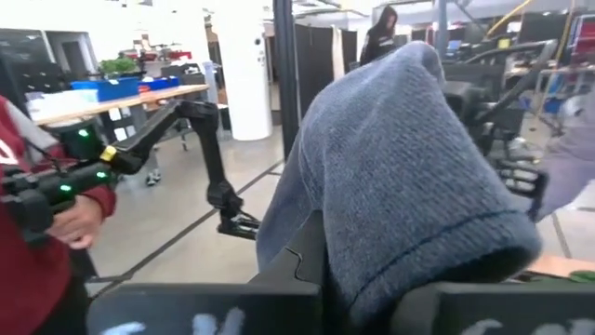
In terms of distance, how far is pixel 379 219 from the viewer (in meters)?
0.071

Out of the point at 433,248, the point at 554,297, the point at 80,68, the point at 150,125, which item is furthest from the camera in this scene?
the point at 80,68

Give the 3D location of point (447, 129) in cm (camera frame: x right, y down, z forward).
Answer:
(3.4, -0.9, 7.0)

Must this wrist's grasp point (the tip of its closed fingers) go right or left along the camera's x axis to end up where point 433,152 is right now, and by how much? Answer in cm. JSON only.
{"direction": "right", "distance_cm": 2.0}

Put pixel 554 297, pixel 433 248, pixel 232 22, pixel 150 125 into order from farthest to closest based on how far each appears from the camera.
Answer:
pixel 232 22
pixel 150 125
pixel 433 248
pixel 554 297

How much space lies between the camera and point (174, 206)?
10.974 feet

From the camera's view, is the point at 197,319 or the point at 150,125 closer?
the point at 197,319

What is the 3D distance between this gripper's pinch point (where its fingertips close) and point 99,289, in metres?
2.699

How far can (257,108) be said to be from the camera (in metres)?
5.443

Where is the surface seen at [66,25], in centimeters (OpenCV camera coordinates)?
(-332.9, -205.1, 425.1)

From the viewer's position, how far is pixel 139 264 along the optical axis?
8.060 ft

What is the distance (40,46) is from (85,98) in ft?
3.910

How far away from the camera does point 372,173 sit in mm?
75

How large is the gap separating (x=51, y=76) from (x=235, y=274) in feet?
12.557

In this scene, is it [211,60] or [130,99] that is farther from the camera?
[211,60]

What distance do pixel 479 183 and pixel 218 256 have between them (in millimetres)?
2627

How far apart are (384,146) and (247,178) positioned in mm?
4012

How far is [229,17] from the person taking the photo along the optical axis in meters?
4.926

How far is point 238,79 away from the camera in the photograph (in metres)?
5.235

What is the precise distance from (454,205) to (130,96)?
4459 millimetres

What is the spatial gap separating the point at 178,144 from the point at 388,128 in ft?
19.165

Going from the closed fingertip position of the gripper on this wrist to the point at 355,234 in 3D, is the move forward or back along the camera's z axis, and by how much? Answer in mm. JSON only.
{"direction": "back", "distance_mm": 36}

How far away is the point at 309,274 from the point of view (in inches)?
2.45

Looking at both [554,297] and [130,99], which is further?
[130,99]

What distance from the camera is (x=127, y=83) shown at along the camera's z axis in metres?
3.767

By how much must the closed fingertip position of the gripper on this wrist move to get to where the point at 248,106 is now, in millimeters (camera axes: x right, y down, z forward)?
(-943, -1154, 5309)

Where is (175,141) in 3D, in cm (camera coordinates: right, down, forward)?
(-234.1, -52.5, 562.6)
